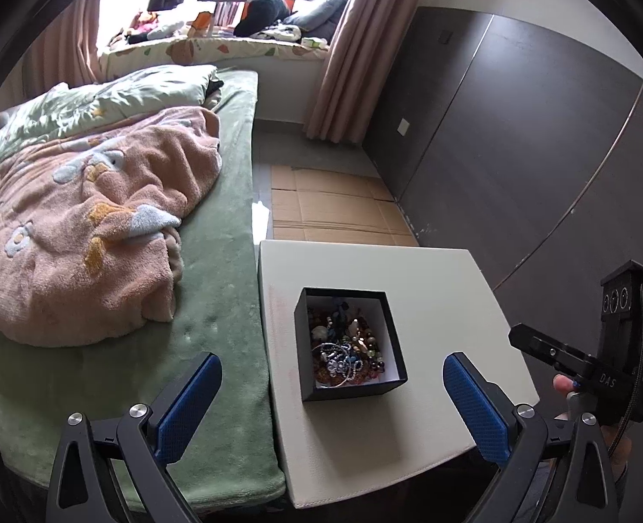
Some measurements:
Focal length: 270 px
Give me the depth of the dark wall located at 522,141.
A. 34.1 centimeters
B. 63.7 centimeters
C. 18.3 centimeters
D. 119.0 centimeters
Answer:
B
Give me the depth of pixel 266,61.
A. 266.5 centimeters
B. 124.5 centimeters
Answer:
B
Give me the depth of the bed located at 217,278.
A. 33.4 centimeters
B. 55.5 centimeters
Answer:
A
Give me the depth of the floor located at 260,218.
A. 108.1 centimeters
B. 227.5 centimeters
Answer:
A
Give me the depth of pixel 428,365.
A. 8.2 centimeters
B. 16.4 centimeters
C. 32.6 centimeters
Answer:
C
Give me the depth of the box located at 350,390.
A. 23.9 centimeters
B. 11.6 centimeters
Answer:
A
Would you say pixel 182,157 or pixel 241,336 is farther from the camera?
A. pixel 241,336
B. pixel 182,157
Answer:
B
camera to the pale desk located at 437,287 distance pls
A. 63.6 centimeters
B. 42.8 centimeters
Answer:
B
